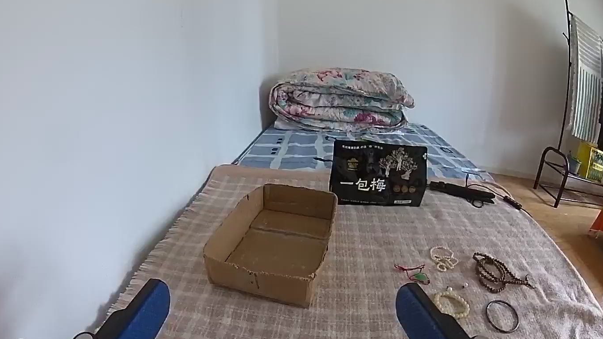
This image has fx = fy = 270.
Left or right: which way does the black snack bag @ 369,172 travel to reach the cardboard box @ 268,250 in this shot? left
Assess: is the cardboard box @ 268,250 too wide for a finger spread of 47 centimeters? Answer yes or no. no
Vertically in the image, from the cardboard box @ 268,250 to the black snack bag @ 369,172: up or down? up
